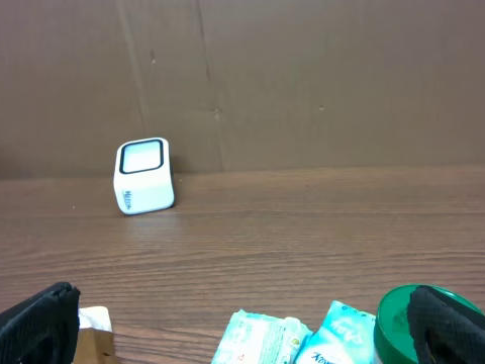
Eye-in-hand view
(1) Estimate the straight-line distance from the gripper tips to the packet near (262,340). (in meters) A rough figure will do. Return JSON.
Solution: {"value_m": 0.20}
